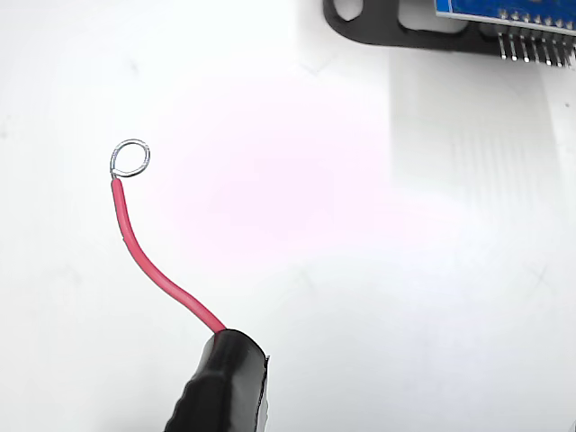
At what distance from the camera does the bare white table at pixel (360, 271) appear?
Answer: 27.6 cm
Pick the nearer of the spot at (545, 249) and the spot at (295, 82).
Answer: The spot at (545, 249)
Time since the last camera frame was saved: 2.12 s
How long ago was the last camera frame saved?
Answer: The last camera frame was saved 2.12 s ago.
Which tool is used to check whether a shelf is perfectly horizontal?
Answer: a spirit level
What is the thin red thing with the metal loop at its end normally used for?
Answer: carrying electric current
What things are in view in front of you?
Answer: red wire, black tip, black plastic part, blue circuit board with pins
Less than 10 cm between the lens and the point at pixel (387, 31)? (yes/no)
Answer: No
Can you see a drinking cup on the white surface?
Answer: No, there is no drinking cup in view.
